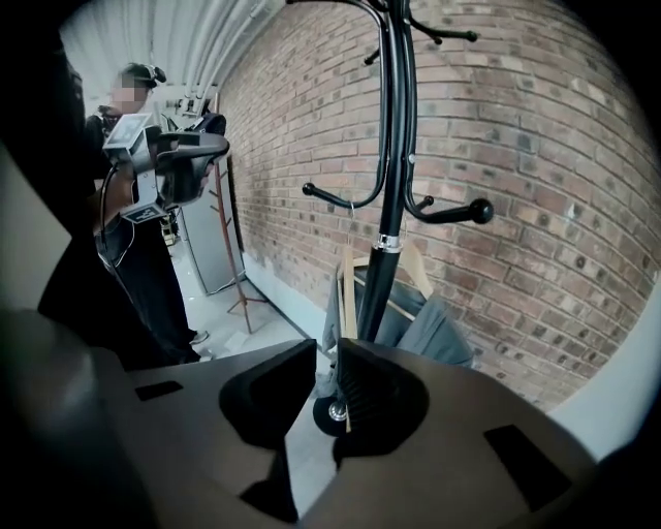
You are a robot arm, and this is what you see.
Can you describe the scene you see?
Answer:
A black coat stand holds grey clothing on hangers in front of a brick wall. On the left, a person in dark clothes is holding a device, and a reddish-brown stand is further back. Your gripper's dark jaws are at the bottom of the view.
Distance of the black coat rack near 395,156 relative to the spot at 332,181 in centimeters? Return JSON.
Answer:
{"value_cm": 47.4}
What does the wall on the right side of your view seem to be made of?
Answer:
It seems to be made of bricks.
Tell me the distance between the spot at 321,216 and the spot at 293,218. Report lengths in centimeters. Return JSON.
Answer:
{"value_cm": 22.6}
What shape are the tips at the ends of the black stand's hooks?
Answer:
Rounded, like small balls.
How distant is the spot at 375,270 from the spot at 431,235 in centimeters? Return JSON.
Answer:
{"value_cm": 31.0}
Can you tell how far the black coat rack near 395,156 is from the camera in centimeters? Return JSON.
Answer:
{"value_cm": 17.8}
